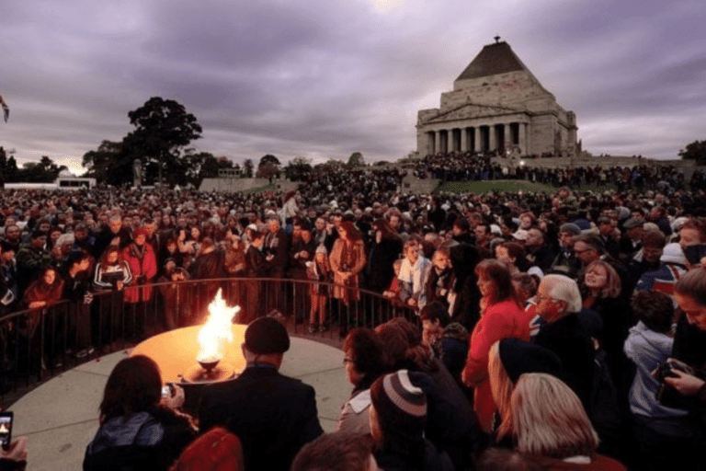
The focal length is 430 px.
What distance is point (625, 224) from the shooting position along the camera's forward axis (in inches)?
364

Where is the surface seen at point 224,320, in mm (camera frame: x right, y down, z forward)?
(-1584, 1051, 5258)

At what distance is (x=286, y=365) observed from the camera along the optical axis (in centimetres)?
632

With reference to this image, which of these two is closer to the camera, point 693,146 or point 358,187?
point 358,187

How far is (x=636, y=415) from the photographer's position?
11.4 feet

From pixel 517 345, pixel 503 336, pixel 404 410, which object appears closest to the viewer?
pixel 404 410

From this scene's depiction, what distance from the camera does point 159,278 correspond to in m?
8.61

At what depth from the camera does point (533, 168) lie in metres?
37.6

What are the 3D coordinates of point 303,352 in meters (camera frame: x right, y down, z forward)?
(-0.79, 1.89, 6.85)

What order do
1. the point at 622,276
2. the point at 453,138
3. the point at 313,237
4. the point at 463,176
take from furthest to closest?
the point at 453,138 → the point at 463,176 → the point at 313,237 → the point at 622,276

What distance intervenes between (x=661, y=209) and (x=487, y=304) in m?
9.71

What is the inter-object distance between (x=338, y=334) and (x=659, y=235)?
17.2 ft

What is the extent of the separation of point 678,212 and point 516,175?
25.6 metres

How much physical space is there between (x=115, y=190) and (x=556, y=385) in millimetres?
50133

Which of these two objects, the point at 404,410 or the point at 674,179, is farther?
the point at 674,179

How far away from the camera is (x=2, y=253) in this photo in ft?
21.7

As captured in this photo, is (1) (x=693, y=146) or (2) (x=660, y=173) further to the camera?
(1) (x=693, y=146)

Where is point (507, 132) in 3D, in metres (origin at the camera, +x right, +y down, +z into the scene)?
(24.73, -16.36, 67.94)

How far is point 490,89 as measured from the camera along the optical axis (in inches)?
3123

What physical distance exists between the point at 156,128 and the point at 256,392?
7477cm

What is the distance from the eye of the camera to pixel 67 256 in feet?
25.4

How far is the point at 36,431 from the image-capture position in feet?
15.0

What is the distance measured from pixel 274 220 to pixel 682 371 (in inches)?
289
